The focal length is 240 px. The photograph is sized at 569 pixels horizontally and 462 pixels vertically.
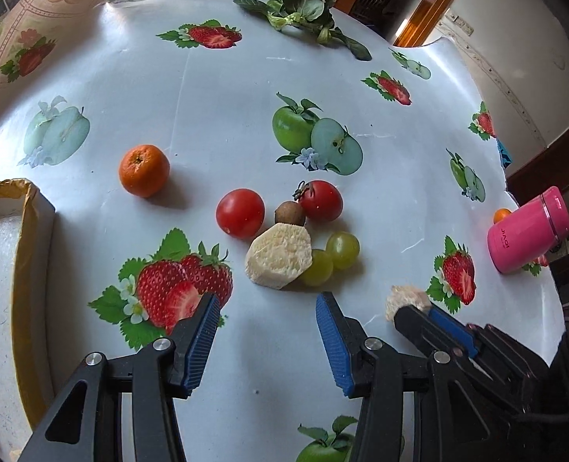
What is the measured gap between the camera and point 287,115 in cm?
20.1

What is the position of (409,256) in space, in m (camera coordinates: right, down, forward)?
(0.110, 0.022, 0.192)

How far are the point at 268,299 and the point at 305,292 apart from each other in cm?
2.6

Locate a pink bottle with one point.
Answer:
(529, 230)

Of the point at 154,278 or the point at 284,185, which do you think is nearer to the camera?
the point at 154,278

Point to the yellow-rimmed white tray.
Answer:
[24,229]

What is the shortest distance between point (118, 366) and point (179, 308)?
0.233ft

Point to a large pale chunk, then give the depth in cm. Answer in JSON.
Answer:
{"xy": [278, 255], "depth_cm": 12.9}

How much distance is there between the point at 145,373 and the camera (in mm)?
56

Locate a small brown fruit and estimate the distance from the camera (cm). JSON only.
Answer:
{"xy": [289, 212], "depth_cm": 15.7}

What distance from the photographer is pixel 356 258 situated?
0.162 meters

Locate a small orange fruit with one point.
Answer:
[501, 215]

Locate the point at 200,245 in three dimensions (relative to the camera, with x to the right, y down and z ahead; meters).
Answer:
(-0.054, 0.009, 0.149)

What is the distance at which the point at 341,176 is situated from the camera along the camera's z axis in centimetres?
20.3

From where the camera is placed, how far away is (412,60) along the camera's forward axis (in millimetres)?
363

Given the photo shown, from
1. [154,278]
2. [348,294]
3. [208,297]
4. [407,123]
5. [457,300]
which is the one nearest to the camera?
[208,297]

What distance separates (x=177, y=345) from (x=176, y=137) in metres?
0.154

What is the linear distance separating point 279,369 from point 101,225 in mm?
152

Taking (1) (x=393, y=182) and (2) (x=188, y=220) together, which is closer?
(2) (x=188, y=220)

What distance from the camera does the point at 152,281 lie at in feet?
0.430

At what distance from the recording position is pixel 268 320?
0.143 metres

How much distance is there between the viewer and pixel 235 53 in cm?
20.0

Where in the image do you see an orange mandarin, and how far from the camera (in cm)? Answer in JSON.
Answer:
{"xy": [144, 176], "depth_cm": 13.0}
